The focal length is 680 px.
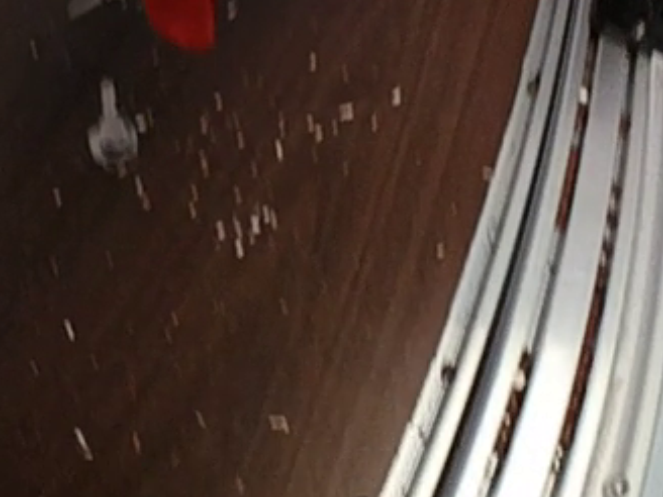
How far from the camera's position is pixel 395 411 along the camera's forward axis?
29.5 centimetres

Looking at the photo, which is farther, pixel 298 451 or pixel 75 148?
pixel 75 148

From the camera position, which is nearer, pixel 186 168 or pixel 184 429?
pixel 184 429

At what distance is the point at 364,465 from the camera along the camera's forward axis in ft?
0.921

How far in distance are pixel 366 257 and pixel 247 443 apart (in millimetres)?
107

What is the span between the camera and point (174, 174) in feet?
1.103

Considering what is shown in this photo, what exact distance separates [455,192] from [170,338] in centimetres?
16.5

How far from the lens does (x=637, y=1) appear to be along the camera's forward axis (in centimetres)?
44.5

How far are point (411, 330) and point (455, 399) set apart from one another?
0.038 meters

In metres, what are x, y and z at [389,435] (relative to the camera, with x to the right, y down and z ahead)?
(0.026, 0.081, 0.289)

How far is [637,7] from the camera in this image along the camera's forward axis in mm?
443

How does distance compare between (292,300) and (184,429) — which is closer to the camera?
(184,429)

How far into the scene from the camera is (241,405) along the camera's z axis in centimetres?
28.6

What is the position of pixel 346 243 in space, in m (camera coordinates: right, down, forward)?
(0.007, -0.002, 0.331)

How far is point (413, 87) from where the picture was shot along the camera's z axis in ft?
1.273

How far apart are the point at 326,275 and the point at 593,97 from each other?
218mm

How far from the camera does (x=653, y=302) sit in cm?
33.7

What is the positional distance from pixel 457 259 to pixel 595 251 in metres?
0.081

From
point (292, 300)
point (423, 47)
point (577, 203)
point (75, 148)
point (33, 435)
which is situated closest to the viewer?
point (33, 435)

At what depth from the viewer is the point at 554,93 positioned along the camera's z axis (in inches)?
15.98

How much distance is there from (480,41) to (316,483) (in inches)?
11.40

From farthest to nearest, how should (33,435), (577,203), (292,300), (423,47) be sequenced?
(423,47) → (577,203) → (292,300) → (33,435)

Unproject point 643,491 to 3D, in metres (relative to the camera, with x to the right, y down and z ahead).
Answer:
(0.148, 0.116, 0.286)
